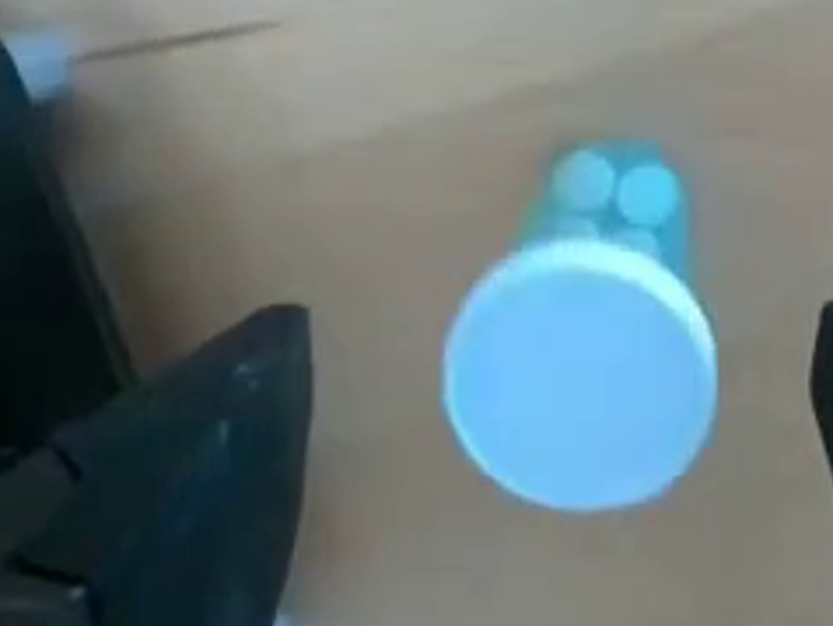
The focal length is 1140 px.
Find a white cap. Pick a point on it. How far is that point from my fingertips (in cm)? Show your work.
Where the fingertips would meet: pixel (552, 362), depth ≈ 11.0 cm
White cap: pixel (582, 365), depth ≈ 10.9 cm
Forward = object depth - fingertip depth = 10.9 - 11.0 = -0.1 cm
Right of the fingertips ≈ 0.3 cm
Down from the fingertips ≈ 0.0 cm
Straight-line distance = √(forward² + right² + down²) = √((-0.1)² + 0.3² + 0.0²) = 0.3 cm
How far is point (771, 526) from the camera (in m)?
0.174
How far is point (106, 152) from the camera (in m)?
0.180
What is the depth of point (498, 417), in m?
0.110
